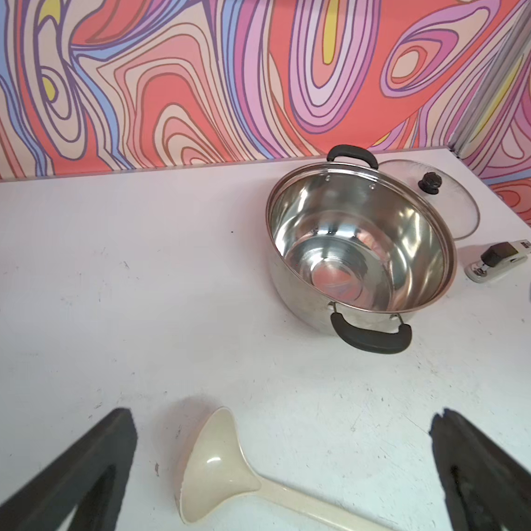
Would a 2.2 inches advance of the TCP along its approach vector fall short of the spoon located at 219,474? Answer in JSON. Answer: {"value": true}
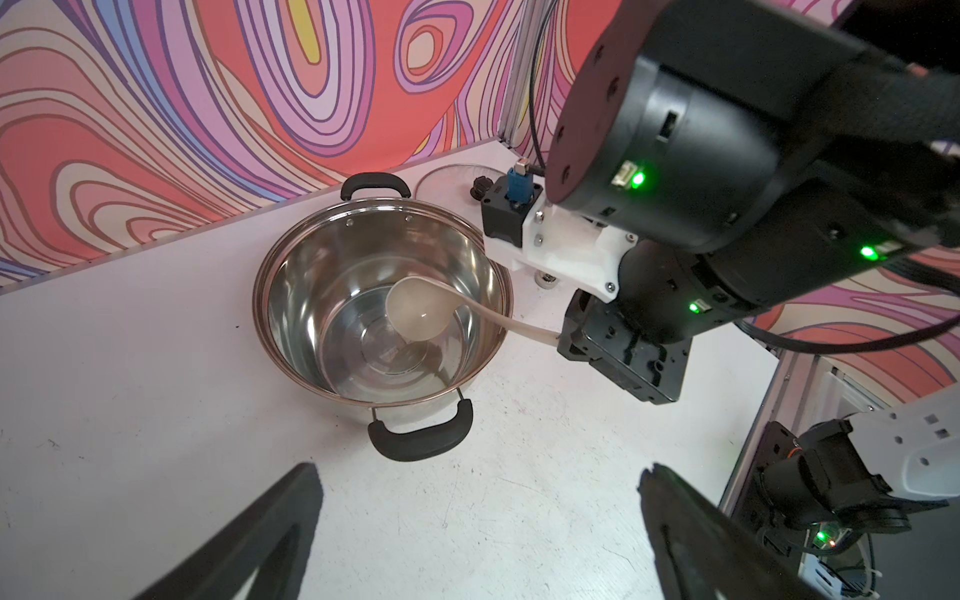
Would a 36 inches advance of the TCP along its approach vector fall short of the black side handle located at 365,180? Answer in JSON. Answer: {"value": false}
